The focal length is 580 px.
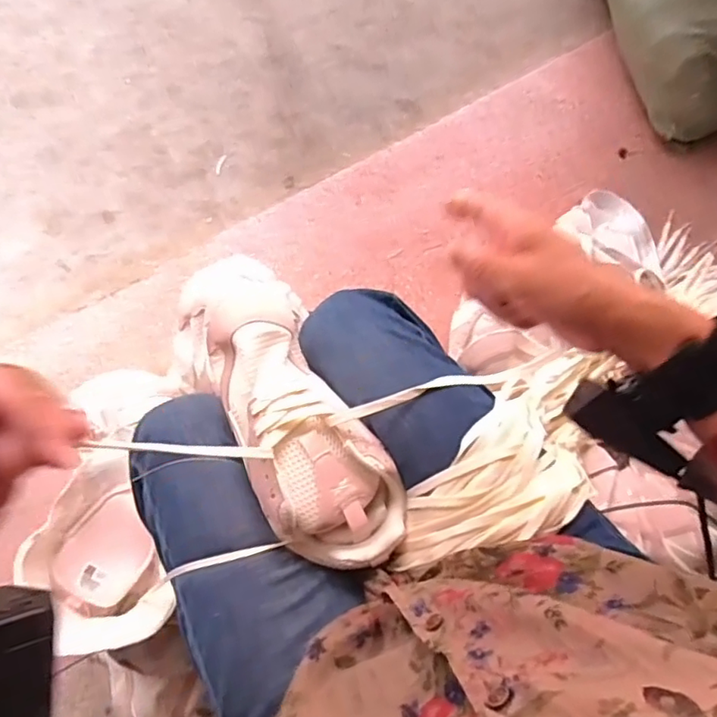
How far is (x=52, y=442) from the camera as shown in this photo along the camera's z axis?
23.6 centimetres

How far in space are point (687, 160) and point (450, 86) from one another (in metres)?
0.443

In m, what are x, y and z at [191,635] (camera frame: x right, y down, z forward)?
(-0.128, 0.213, 0.444)

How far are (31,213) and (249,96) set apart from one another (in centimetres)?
47.0

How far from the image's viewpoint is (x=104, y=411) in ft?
2.112

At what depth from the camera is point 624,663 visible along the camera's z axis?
0.244 m

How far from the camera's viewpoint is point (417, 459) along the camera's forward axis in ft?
1.510

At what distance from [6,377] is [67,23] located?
1286mm

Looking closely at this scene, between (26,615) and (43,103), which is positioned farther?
(43,103)

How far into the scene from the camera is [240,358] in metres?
0.452

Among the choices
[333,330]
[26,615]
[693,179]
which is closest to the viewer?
[26,615]

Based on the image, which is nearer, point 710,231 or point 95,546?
point 95,546

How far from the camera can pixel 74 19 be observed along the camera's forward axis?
3.933ft

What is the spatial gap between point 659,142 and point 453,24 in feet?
1.524

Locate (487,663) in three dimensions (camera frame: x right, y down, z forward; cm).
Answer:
(6.6, 15.6, 29.5)

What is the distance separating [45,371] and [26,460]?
800 millimetres

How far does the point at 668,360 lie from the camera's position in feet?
1.033

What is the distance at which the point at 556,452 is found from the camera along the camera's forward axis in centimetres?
49.6

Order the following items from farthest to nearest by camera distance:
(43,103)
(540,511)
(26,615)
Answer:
(43,103) > (540,511) > (26,615)

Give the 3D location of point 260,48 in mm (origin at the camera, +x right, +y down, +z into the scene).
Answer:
(-192, -606, 1128)

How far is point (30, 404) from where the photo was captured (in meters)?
0.227

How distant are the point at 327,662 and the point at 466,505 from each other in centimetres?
14.7

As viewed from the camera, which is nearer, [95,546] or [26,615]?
[26,615]
